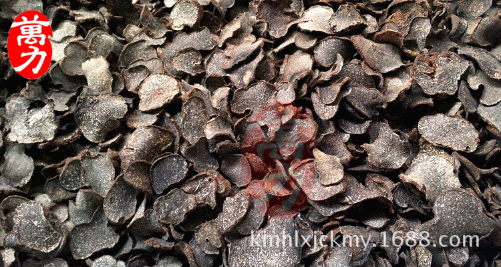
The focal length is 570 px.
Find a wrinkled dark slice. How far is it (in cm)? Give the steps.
Location: (432, 172)
Endpoints: (400, 174), (457, 176)
Apparent size = sqrt((457 - 400)^2 + (176 - 174)^2) = 57 px
Real size ≈ 3.0 cm
Distance = focal length * real size / apparent size = 570 * 3.0 / 57 = 30.0 cm
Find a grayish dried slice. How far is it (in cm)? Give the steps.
Location: (458, 217)
Endpoints: (423, 223), (485, 214)
Apparent size = sqrt((485 - 423)^2 + (223 - 214)^2) = 63 px
Real size ≈ 3.2 cm
Distance = focal length * real size / apparent size = 570 * 3.2 / 63 = 29.0 cm
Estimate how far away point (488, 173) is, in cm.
30.8
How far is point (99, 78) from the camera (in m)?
0.351
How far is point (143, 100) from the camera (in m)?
0.337
